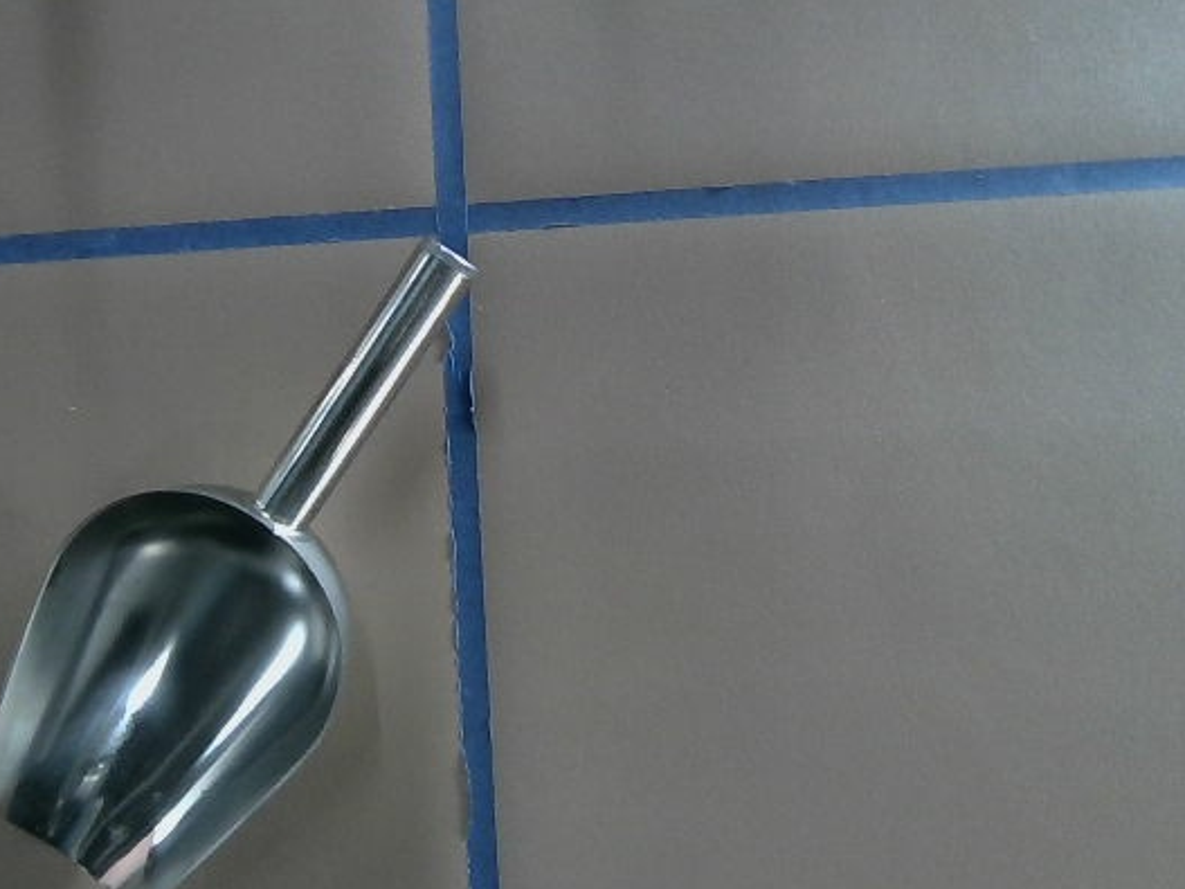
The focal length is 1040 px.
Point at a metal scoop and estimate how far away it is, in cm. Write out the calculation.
Pixel: (176, 669)
Edges: (110, 506), (345, 603)
Apparent size = sqrt((345 - 110)**2 + (603 - 506)**2) = 254 px
True size ~ 7.6 cm
Distance from the camera = focal length * true size / apparent size = 1040 * 7.6 / 254 = 31.1 cm
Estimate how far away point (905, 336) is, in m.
0.34
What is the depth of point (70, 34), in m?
0.36
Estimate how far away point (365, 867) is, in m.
0.35
